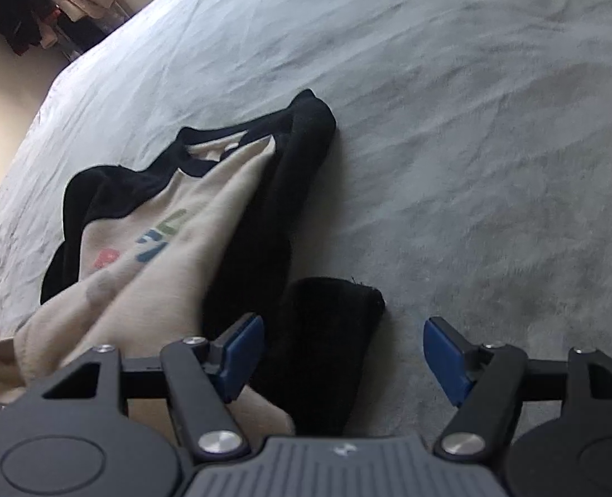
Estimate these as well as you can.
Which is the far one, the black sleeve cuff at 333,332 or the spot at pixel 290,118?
Probably the spot at pixel 290,118.

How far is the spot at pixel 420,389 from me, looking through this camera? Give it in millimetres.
About 171 mm from the camera.

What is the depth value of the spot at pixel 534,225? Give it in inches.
It's 6.9 in away.

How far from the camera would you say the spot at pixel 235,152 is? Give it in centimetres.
Somewhere near 30.7 cm.

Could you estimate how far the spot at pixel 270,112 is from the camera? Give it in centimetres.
33.5 cm from the camera.

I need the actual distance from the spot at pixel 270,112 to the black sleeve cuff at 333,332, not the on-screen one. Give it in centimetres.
Straight line: 21.3 cm.

